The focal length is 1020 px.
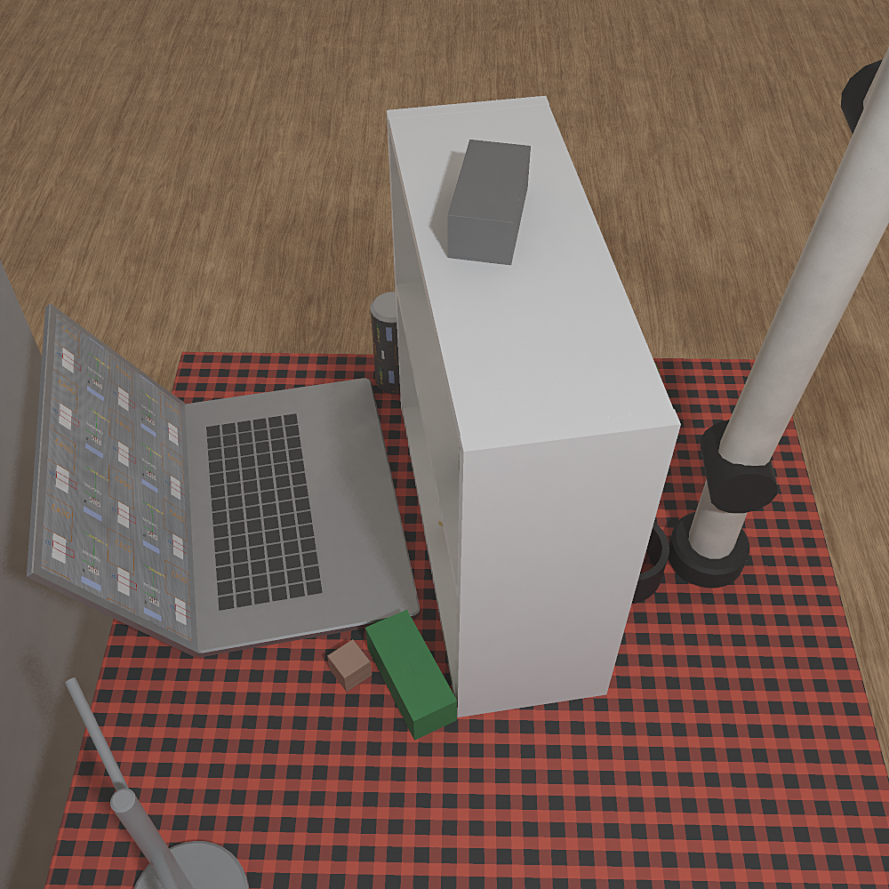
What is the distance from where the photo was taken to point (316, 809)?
96.4cm

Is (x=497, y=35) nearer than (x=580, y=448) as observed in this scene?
No

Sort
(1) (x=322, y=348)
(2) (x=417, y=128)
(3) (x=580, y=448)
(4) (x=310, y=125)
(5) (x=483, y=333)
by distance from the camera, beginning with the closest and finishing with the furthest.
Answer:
(3) (x=580, y=448) → (5) (x=483, y=333) → (2) (x=417, y=128) → (1) (x=322, y=348) → (4) (x=310, y=125)

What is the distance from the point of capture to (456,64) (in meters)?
2.978

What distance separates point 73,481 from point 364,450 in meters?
0.352

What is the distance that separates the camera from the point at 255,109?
111.30 inches

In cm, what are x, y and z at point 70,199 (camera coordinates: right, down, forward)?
(-94.4, -61.8, 256.9)

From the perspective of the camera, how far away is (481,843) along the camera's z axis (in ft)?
3.098

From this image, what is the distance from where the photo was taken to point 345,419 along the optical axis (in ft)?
4.137

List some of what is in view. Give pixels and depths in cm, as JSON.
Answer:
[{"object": "laptop", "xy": [212, 504], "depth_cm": 117.6}]

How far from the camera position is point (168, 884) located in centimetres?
75.5

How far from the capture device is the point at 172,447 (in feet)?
3.943

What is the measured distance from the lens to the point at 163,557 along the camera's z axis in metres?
1.080

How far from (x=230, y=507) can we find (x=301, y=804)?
357 millimetres

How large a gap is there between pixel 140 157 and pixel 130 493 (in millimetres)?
1854

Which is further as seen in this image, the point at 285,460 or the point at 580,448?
the point at 285,460

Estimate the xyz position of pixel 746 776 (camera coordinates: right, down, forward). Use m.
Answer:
(0.292, 0.321, 0.985)

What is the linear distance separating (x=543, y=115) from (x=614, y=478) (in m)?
0.397
